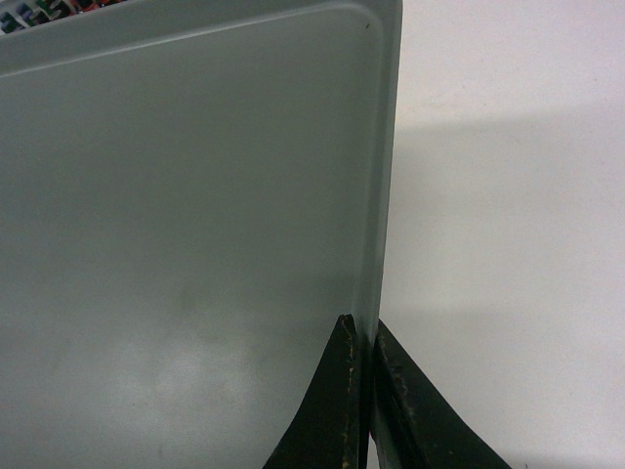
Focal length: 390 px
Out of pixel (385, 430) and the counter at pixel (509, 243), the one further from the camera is the counter at pixel (509, 243).
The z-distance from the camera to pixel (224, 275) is 12.6 cm.
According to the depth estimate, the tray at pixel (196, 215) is 13.9 cm from the camera.
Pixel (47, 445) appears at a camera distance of 12.3 cm.
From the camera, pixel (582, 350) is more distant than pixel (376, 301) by 10.6 cm.
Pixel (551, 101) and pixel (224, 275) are 27.3 cm apart.
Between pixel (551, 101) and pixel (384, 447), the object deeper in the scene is pixel (551, 101).
